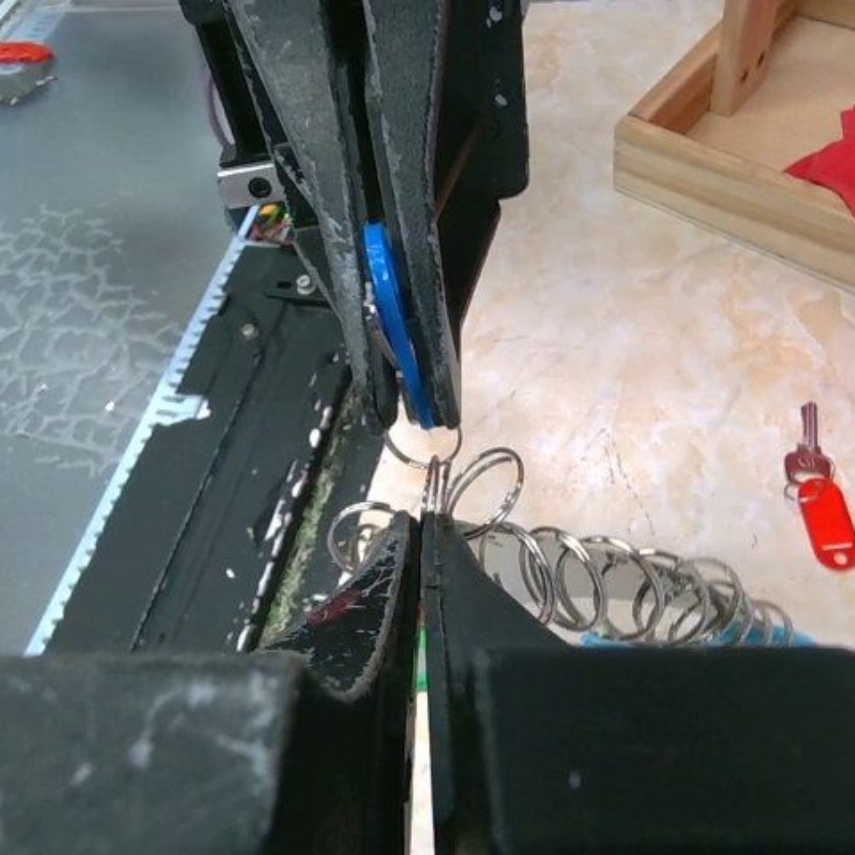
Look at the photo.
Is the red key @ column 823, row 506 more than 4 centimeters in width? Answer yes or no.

No

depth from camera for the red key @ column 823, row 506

Approx. 35.8 centimeters

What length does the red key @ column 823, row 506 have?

Approx. 4.9 centimeters

